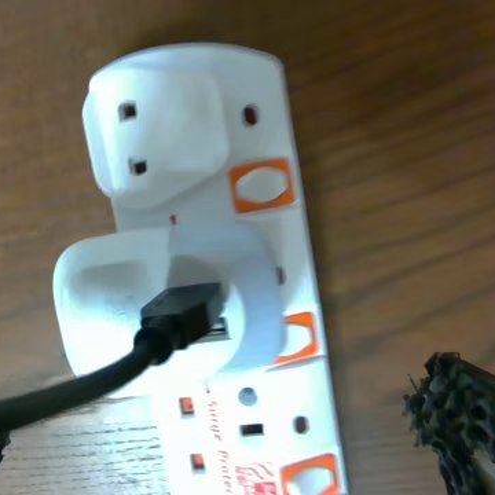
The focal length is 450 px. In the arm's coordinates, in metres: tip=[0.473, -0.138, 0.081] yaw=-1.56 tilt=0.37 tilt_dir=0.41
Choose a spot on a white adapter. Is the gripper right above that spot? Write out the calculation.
White adapter: pixel (186, 103)
Going straight down, the gripper lands at: (202, 363)
Error right in the image ≈ -0.009 m
Error up in the image ≈ 0.076 m
Image right, in the arm's axes = (cos(yaw), sin(yaw)) = (cos(-1.56), sin(-1.56)) = (0.011, -1.000)
Image up, in the arm's axes = (-sin(yaw), cos(yaw)) = (1.000, 0.011)
Move = error right · image right + error up · image up = -0.009 · (0.011, -1.000) + 0.076 · (1.000, 0.011) = (0.076, 0.010) m
Target = tip + move = (0.473, -0.138) + (0.076, 0.010) = (0.549, -0.128) m
Distance to move = √(0.076² + 0.010²) = 0.077 m
Lined up (within 0.02 m)? 0.077 ≥ 0.02, so no
